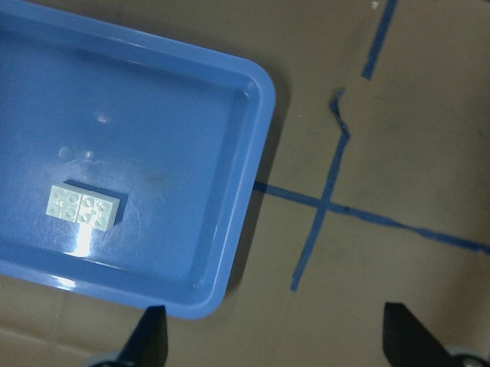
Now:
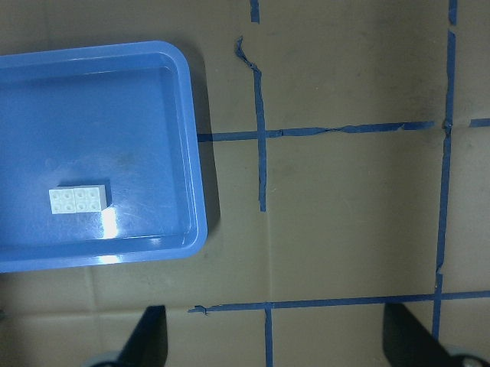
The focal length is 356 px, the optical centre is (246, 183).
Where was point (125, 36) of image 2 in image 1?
[210, 39]
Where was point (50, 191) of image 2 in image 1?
[53, 187]
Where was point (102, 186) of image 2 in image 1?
[117, 201]
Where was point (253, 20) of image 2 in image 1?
[363, 75]
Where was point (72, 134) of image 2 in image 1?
[103, 129]
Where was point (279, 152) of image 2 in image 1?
[337, 232]
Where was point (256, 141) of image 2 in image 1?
[314, 209]
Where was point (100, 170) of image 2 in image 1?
[122, 180]
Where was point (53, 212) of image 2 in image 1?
[48, 212]
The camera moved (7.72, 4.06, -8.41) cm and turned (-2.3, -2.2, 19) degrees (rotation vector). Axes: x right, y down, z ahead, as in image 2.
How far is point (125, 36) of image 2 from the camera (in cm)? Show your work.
Same point in image 1: (210, 39)
Lens distortion: small
Corrected for the turn = (210, 39) rotated by (2.3, 2.2, -19) degrees = (175, 41)
Shift in x = 175 - 125 = 50 px
Pixels from centre = 175 - 246 = -71 px
Depth = (focal length * move right - pixels from centre * move ahead) / shift = (356 * 7.72 - (-71) * (-8.41)) / 50 = (2748.32 - 597.11) / 50 = 2151.21 / 50 = 43.0 cm
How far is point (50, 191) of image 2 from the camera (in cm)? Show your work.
Same point in image 1: (53, 187)
Lens distortion: small
Corrected for the turn = (53, 187) rotated by (2.3, 2.2, -19) degrees = (80, 232)
Shift in y = 232 - 191 = 41 px
Pixels from centre = 232 - 183 = 49 px
Depth = (focal length * move down - pixels from centre * move ahead) / shift = (356 * 4.06 - 49 * (-8.41)) / 41 = (1445.36 - (-412.09)) / 41 = 1857.45 / 41 = 45.3 cm
